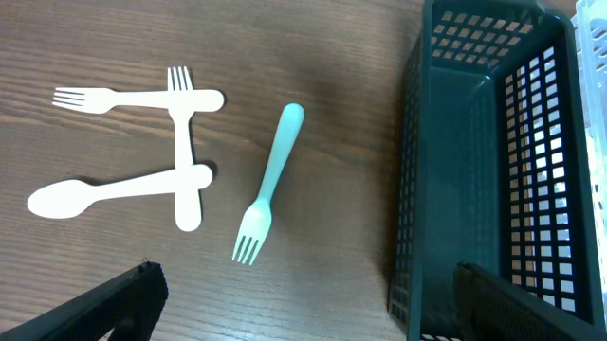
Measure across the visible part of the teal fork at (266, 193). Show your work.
True size ≈ 15.9 cm
Opposite edges: (242, 261), (299, 105)
Size in the image = sqrt((299 - 242)^2 + (261 - 105)^2) = 166 px
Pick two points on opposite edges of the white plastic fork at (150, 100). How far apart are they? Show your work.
True size ≈ 16.7 cm
Opposite edges: (53, 99), (223, 102)
Size in the image = sqrt((223 - 53)^2 + (102 - 99)^2) = 170 px
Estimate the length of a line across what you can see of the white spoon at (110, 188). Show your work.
True size ≈ 16.0 cm
Opposite edges: (28, 207), (209, 167)
Size in the image = sqrt((209 - 28)^2 + (207 - 167)^2) = 185 px
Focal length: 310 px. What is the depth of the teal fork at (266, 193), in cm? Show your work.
Distance from the camera = focal length * true size / size in the image = 310 * 15.9 / 166 = 29.7 cm
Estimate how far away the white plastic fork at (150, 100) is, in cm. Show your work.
Distance from the camera = focal length * true size / size in the image = 310 * 16.7 / 170 = 30.5 cm
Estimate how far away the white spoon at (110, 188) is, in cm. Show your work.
Distance from the camera = focal length * true size / size in the image = 310 * 16.0 / 185 = 26.8 cm
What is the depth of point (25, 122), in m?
0.29
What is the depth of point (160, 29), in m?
0.33
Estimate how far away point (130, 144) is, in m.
0.29
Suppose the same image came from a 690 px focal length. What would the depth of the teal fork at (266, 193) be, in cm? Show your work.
Distance from the camera = focal length * true size / size in the image = 690 * 15.9 / 166 = 66.1 cm
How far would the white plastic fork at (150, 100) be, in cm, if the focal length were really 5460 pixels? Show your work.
Distance from the camera = focal length * true size / size in the image = 5460 * 16.7 / 170 = 536.4 cm
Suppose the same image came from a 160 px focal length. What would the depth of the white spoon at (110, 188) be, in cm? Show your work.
Distance from the camera = focal length * true size / size in the image = 160 * 16.0 / 185 = 13.8 cm
